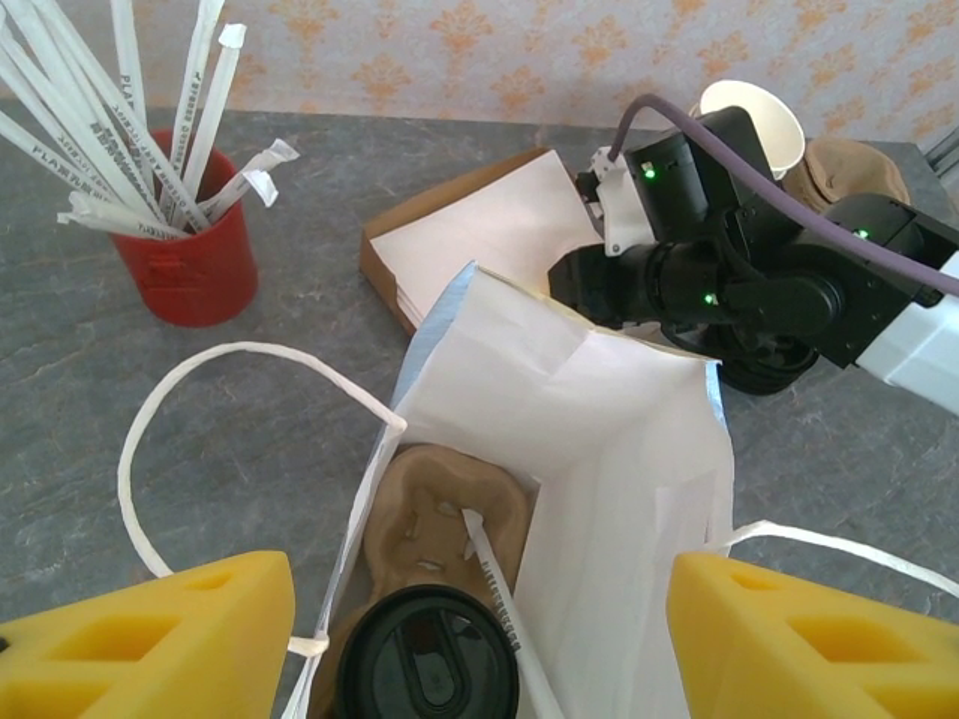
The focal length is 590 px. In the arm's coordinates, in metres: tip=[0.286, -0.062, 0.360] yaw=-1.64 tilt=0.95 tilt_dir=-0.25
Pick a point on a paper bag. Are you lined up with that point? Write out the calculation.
Paper bag: at (601, 418)
Spot straight below the gripper: (372, 636)
Error right in the picture ≈ 0.102 m
Error up in the picture ≈ 0.099 m
Picture right, in the arm's axes = (cos(yaw), sin(yaw)) = (cos(-1.64), sin(-1.64)) = (-0.069, -0.998)
Picture up, in the arm's axes = (-sin(yaw), cos(yaw)) = (0.998, -0.069)
Move = error right × picture right + error up × picture up = 0.102 × (-0.069, -0.998) + 0.099 × (0.998, -0.069) = (0.092, -0.109) m
Target = tip + move = (0.286, -0.062) + (0.092, -0.109) = (0.378, -0.171) m
Length of the move = √(0.092² + (-0.109)²) = 0.143 m
Lined up (within 0.02 m)? 0.143 ≥ 0.02, so no
